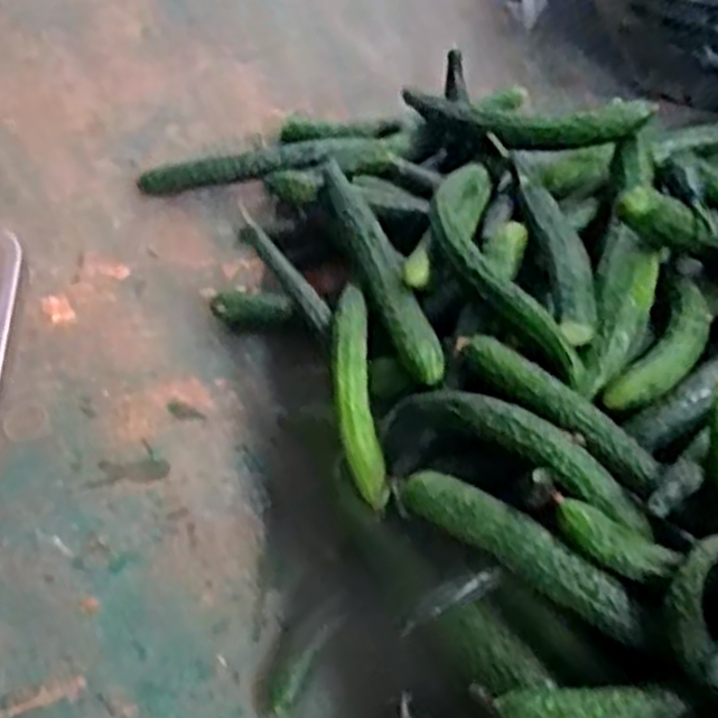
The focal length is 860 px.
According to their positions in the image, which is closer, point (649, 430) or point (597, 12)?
point (649, 430)

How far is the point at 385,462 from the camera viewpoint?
0.702 m

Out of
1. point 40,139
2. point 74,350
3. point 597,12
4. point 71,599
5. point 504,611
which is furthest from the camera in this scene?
point 597,12

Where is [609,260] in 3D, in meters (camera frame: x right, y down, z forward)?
(0.210, -0.081, 0.744)

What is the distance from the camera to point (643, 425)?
2.159ft

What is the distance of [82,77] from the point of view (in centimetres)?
103.9

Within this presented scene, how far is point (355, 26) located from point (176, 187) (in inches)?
13.77

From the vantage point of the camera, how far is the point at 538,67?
3.666 feet

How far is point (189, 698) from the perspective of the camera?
27.57 inches

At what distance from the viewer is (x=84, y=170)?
3.161 feet

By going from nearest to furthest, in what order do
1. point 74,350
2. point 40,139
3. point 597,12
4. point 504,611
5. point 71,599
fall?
point 504,611 < point 71,599 < point 74,350 < point 40,139 < point 597,12

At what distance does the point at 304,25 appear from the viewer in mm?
1105

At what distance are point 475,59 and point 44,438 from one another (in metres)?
0.698

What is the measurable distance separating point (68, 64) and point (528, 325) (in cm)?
68.3

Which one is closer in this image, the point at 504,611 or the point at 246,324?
the point at 504,611

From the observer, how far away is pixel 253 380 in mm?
857

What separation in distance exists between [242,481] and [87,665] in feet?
0.702

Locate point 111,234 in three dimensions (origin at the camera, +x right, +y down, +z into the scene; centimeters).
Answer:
(-26.4, -13.1, 91.8)

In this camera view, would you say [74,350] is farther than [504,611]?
Yes

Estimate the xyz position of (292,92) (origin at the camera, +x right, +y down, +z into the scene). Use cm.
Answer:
(-8.0, -31.3, 105.2)

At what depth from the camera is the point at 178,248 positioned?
3.011ft

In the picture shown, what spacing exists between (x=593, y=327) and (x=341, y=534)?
28.0 centimetres

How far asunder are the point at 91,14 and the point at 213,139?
241mm
